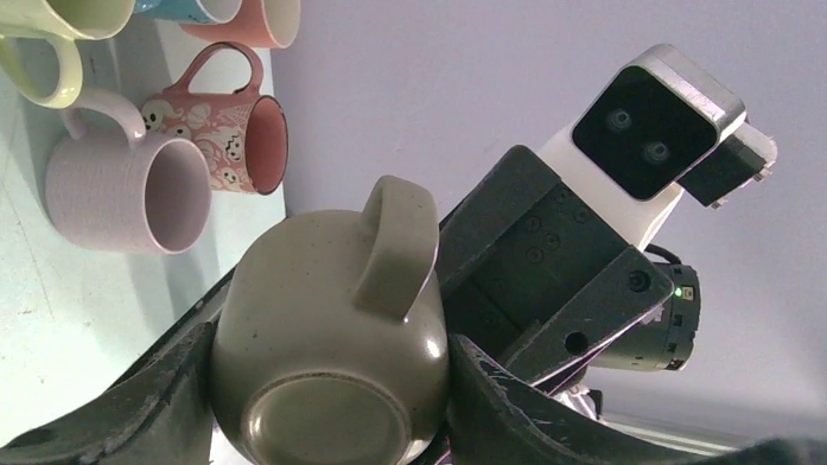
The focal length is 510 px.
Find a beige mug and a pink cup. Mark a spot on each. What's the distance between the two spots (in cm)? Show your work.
Beige mug: at (57, 17), depth ≈ 27.1 cm
Pink cup: at (126, 177), depth ≈ 35.8 cm
Offset in the image plane ≈ 6.9 cm
Depth offset = 35.8 - 27.1 = 8.7 cm
Distance = sqrt(offset in the image plane^2 + depth offset^2) = sqrt(6.9^2 + 8.7^2) = 11.1 cm
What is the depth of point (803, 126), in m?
0.575
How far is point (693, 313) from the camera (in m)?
0.248
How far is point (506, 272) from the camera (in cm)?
19.4
